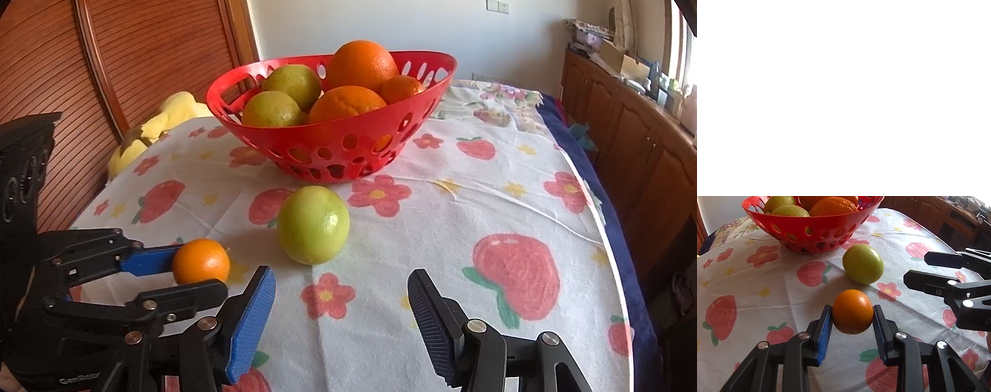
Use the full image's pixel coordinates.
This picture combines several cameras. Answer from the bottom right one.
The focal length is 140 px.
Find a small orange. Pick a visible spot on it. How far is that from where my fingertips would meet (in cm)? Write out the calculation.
Where the fingertips would meet: at (853, 309), depth: about 13.1 cm
Small orange: at (852, 312), depth: about 10.0 cm
Ahead = object depth - fingertip depth = 10.0 - 13.1 = -3.1 cm
Right of the fingertips: about 0.0 cm
Down from the fingertips: about -0.7 cm
Straight-line distance = sqrt(ahead^2 + right^2 + down^2) = sqrt((-3.1)^2 + 0.0^2 + (-0.7)^2) = 3.2 cm
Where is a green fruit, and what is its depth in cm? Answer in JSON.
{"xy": [863, 267], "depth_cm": 16.2}
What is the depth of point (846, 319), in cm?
9.9
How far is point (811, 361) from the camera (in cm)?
6.5
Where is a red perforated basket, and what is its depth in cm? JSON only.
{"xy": [818, 234], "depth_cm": 16.1}
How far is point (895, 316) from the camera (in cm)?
16.2
